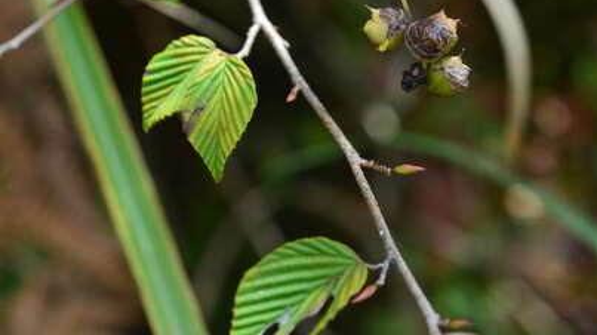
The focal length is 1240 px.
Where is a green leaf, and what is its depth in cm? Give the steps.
Pixel: (200, 97)
Edge pixels: (166, 48), (234, 146)
Span in the image = √((234 − 166)² + (146 − 48)²) = 119 px
Actual span ≈ 1.9 cm
Distance = focal length × actual span / span in the image = 1240 × 1.9 / 119 = 19.8 cm
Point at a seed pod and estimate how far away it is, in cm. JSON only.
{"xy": [431, 36], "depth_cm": 20.8}
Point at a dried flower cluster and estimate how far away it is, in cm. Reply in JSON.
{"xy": [417, 39], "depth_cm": 20.9}
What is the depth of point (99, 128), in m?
0.29
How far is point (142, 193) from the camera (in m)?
0.28
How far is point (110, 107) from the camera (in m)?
0.29
